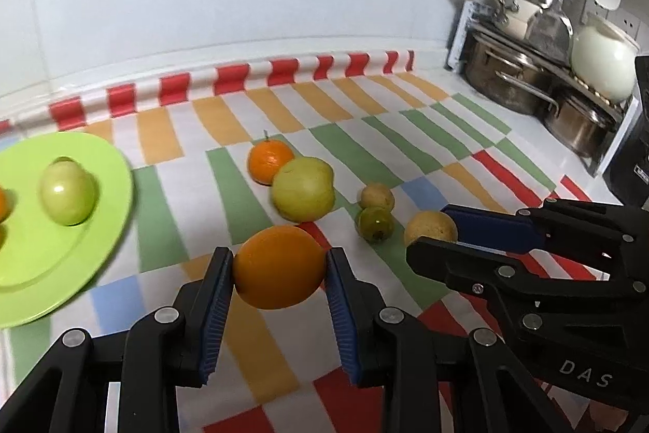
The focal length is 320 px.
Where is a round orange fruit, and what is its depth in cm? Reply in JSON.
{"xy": [280, 266], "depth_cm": 10.8}
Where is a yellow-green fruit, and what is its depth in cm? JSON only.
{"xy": [427, 224], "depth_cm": 13.6}
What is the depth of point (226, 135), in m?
0.327
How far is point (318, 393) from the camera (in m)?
0.147
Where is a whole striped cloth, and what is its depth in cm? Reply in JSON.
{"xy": [277, 422], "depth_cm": 13.3}
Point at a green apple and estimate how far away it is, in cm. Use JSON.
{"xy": [67, 191], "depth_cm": 19.7}
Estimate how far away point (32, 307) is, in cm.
14.6
